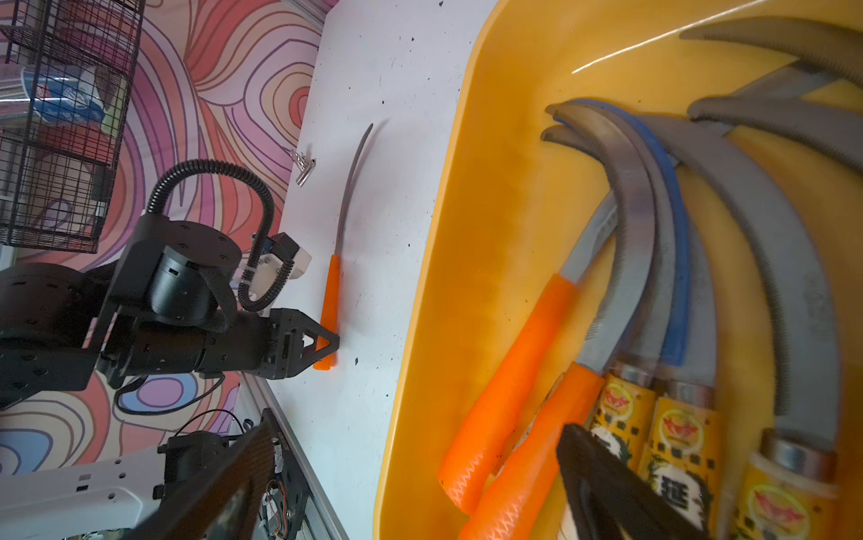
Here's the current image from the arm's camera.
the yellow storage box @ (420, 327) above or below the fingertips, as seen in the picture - above
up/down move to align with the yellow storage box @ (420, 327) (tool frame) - 0.026 metres down
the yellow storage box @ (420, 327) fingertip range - 0.093 metres
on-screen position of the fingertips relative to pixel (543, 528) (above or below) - above
